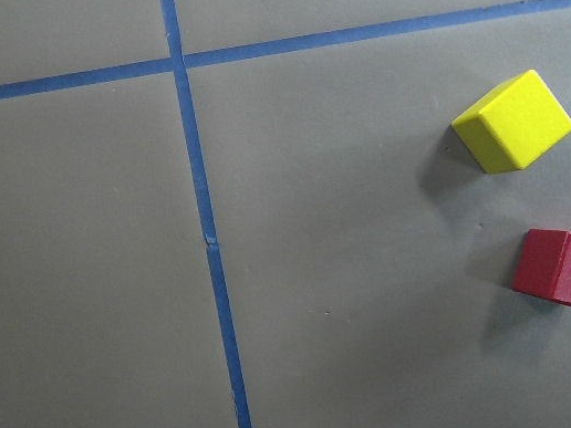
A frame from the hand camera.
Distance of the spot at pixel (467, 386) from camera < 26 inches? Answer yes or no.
yes

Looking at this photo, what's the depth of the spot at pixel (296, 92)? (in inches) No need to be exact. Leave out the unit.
15

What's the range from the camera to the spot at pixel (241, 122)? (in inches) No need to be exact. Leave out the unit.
15

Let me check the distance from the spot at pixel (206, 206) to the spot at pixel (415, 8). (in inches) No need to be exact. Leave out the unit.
9

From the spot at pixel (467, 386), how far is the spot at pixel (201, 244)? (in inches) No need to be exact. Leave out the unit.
9

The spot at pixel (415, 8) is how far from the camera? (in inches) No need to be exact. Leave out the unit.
16

